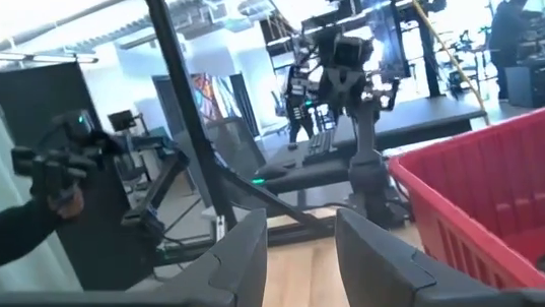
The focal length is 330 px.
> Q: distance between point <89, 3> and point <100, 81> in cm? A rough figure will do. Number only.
110
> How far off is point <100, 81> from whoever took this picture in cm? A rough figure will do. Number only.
510
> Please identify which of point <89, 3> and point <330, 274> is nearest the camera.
point <330, 274>
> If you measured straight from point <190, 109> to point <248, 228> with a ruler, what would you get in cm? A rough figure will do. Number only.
67
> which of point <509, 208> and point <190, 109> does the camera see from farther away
point <190, 109>
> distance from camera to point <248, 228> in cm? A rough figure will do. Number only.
9
